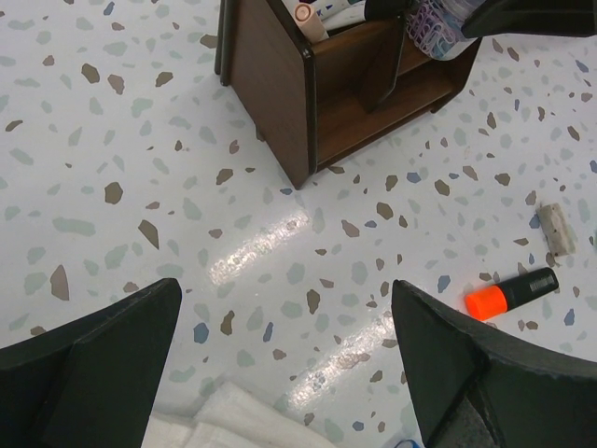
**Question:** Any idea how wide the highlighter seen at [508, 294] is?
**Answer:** approx. 2.5 cm

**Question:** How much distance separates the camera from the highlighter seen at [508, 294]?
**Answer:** approx. 34.0 cm

